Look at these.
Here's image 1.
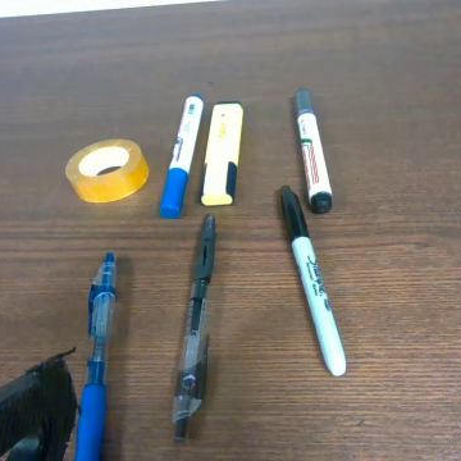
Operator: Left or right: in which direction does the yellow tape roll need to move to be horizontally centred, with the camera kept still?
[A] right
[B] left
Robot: A
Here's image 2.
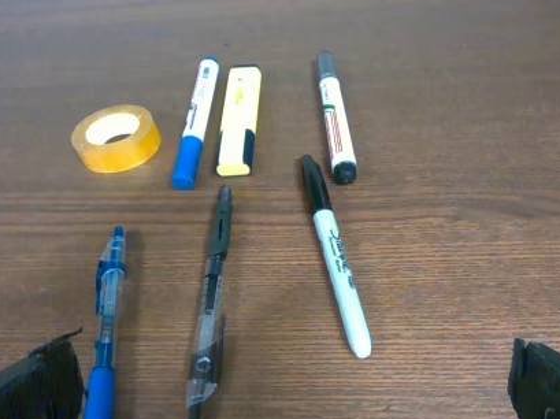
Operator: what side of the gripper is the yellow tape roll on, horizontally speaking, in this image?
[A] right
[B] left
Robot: B
